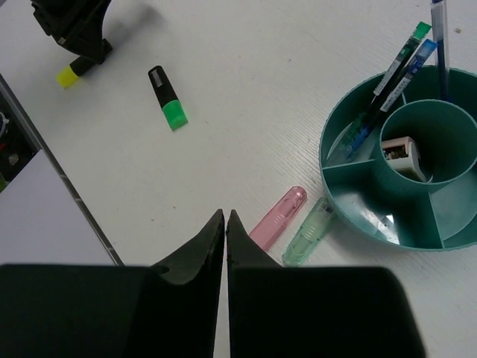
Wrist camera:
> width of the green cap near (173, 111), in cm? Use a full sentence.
The width of the green cap near (173, 111) is 2.6 centimeters.
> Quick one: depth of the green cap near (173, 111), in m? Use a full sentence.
The range from the camera to the green cap near (173, 111) is 0.394 meters.
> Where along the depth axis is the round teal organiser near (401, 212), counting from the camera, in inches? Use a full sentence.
Looking through the camera, the round teal organiser near (401, 212) is about 10.9 inches away.
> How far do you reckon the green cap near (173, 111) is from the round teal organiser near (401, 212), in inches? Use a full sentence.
The Euclidean distance from the green cap near (173, 111) to the round teal organiser near (401, 212) measures 11.7 inches.
